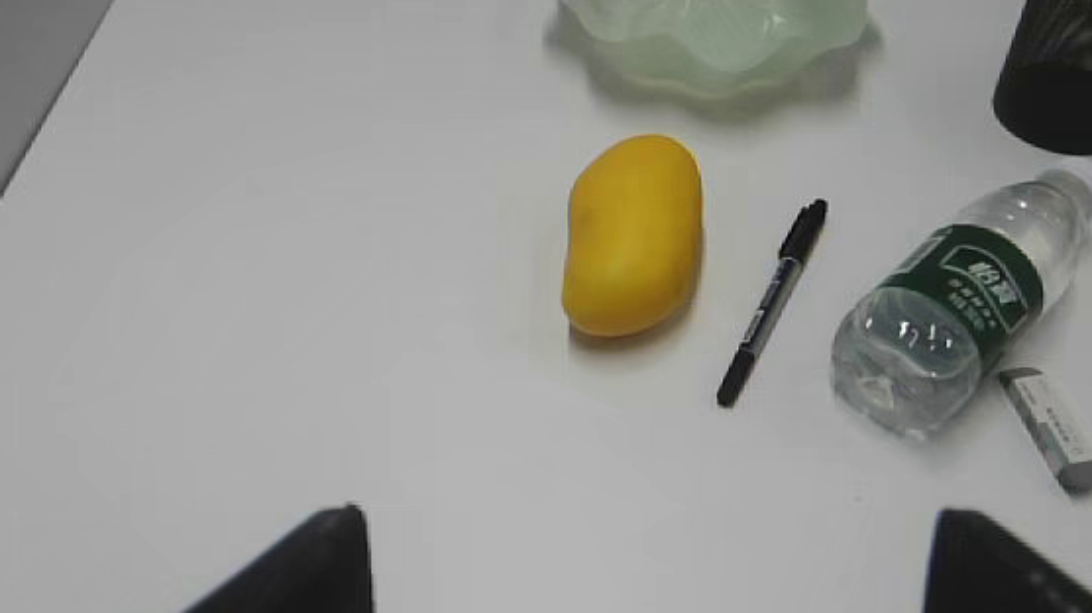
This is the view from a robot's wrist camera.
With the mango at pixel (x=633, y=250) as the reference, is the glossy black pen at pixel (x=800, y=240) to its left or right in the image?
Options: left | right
right

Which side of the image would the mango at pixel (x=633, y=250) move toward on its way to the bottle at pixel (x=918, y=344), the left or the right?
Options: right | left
right

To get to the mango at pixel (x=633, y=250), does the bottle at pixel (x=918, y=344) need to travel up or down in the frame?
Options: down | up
up

